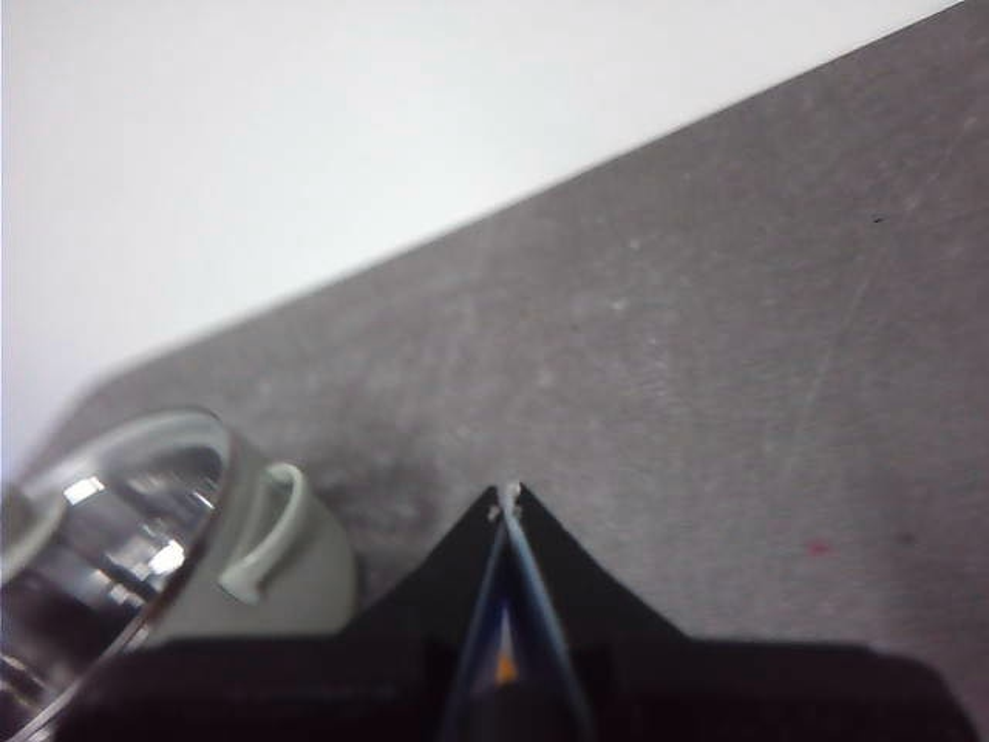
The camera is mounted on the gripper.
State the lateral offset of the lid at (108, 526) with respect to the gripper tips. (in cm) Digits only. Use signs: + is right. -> -27
